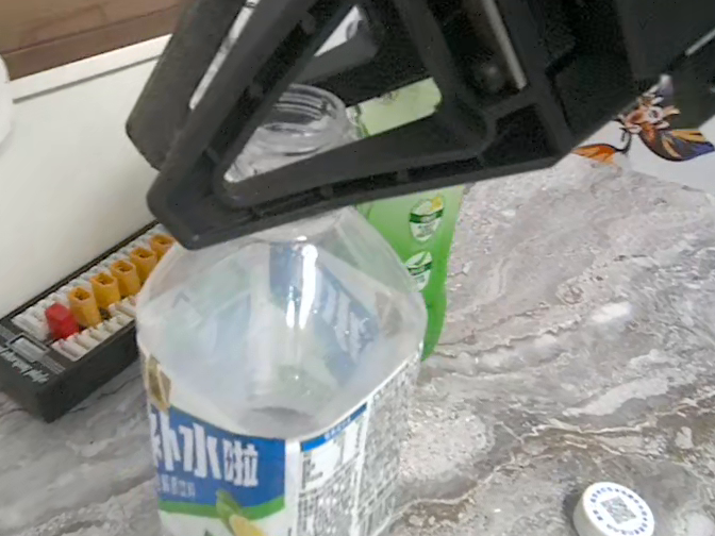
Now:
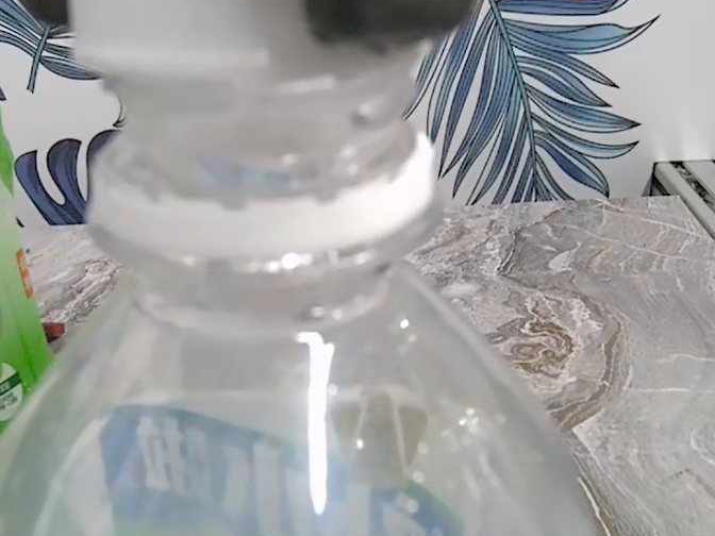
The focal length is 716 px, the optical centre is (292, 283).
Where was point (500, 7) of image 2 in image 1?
out of view
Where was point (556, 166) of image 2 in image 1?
out of view
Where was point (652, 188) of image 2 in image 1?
out of view
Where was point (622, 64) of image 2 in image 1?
out of view
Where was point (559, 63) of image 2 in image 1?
out of view
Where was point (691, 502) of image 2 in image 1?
out of view
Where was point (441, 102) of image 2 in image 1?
out of view
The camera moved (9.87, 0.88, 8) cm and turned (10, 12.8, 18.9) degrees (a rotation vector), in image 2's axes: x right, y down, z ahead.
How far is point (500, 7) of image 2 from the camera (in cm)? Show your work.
Same point in image 1: out of view, so can't triangulate
Depth by eye ~ 55.1 cm
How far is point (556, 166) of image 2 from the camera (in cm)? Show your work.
Same point in image 1: out of view, so can't triangulate
Depth by eye ~ 59.4 cm
